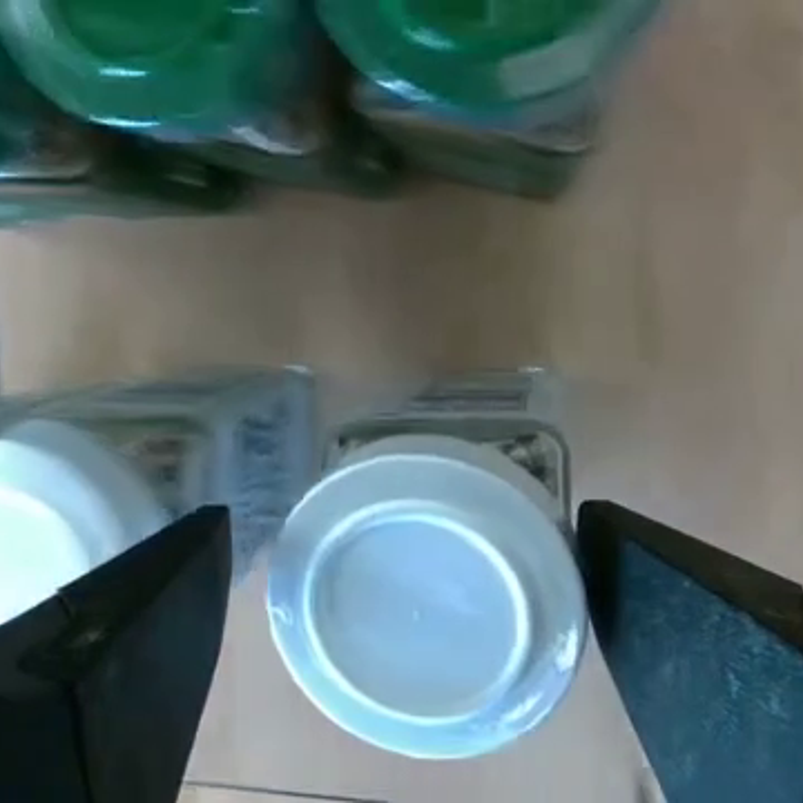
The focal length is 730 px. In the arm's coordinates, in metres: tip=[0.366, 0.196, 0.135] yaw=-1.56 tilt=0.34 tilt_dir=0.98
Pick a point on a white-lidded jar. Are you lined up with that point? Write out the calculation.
White-lidded jar: at (424, 592)
Spot straight below the gripper: (410, 534)
Error right in the image ~ 0.005 m
Error up in the image ~ -0.002 m
Image right, in the arm's axes = (cos(yaw), sin(yaw)) = (cos(-1.56), sin(-1.56)) = (0.011, -1.000)
Image up, in the arm's axes = (-sin(yaw), cos(yaw)) = (1.000, 0.011)
Move = error right * image right + error up * image up = 0.005 * (0.011, -1.000) + (-0.002) * (1.000, 0.011) = (-0.002, -0.005) m
Target = tip + move = (0.366, 0.196) + (-0.002, -0.005) = (0.364, 0.191) m
Distance to move = sqrt((-0.002)**2 + (-0.005)**2) = 0.005 m
Lined up (within 0.02 m)? 0.005 < 0.02, so yes
